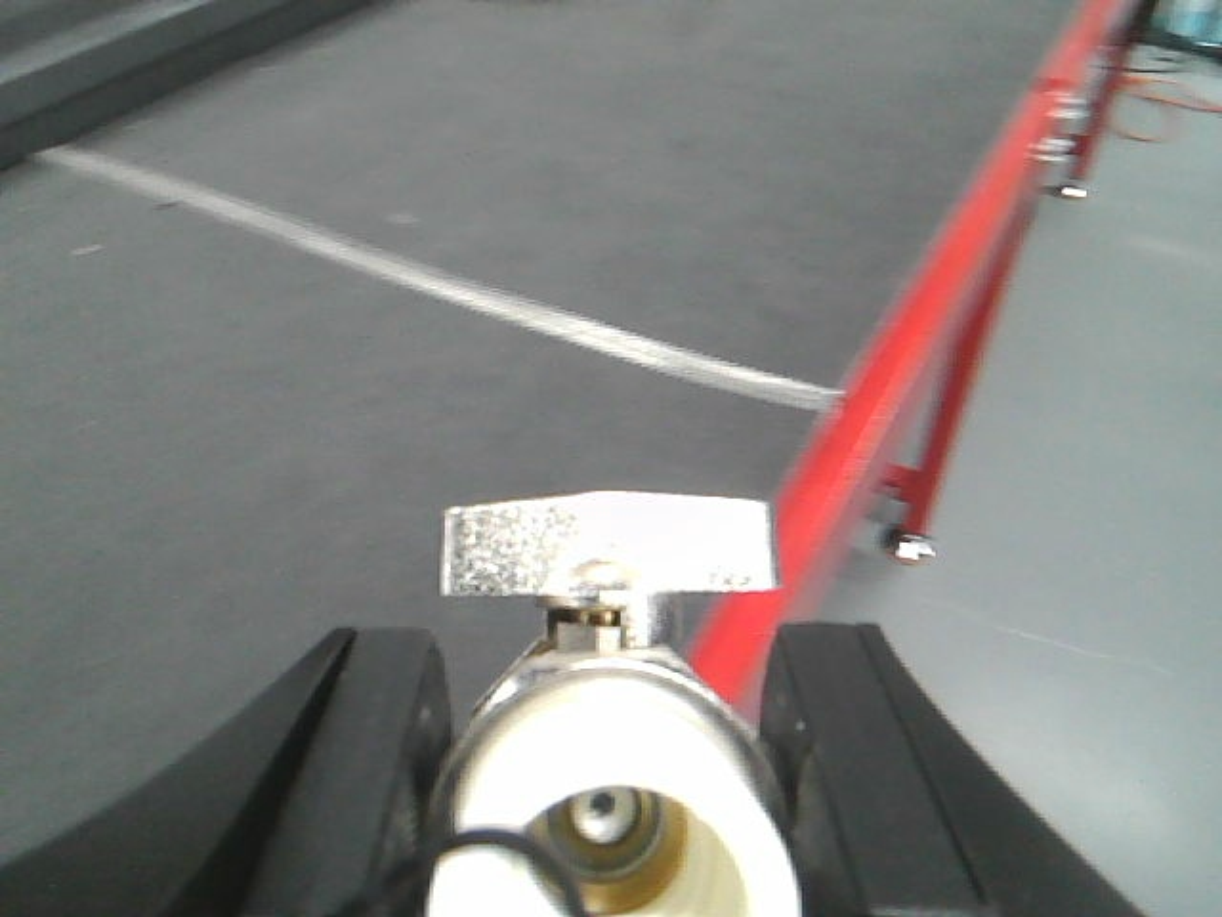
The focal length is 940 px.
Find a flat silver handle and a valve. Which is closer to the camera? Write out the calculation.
Flat silver handle: pixel (608, 545), depth: about 12.0 cm
Valve: pixel (608, 784), depth: about 9.4 cm
Comparison: 9.4 < 12.0
Closer to the camera: valve
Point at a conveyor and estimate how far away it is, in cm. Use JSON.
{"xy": [289, 402], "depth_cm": 65.4}
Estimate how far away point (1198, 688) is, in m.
1.642
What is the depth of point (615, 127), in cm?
92.7
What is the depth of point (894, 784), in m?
0.081
